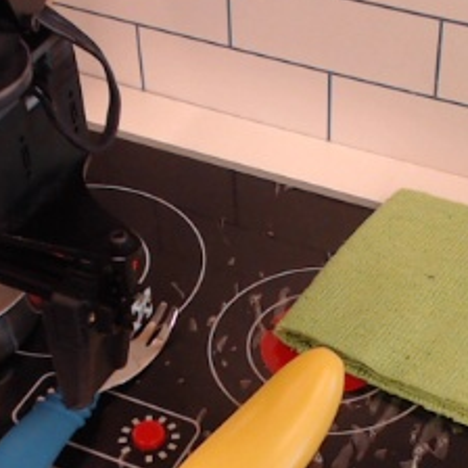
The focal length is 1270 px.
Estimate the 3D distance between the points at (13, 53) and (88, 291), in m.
0.07
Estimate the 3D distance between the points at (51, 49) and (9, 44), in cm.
1.6
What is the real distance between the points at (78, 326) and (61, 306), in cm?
0.8
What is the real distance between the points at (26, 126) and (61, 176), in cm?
2.6
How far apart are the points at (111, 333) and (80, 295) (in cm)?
1.9
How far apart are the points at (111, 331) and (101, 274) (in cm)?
2.1
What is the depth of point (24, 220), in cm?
36.1
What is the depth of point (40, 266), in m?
0.38
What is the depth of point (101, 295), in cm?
36.2
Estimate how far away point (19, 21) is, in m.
0.32
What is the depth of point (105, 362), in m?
0.40
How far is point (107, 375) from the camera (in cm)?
39.8
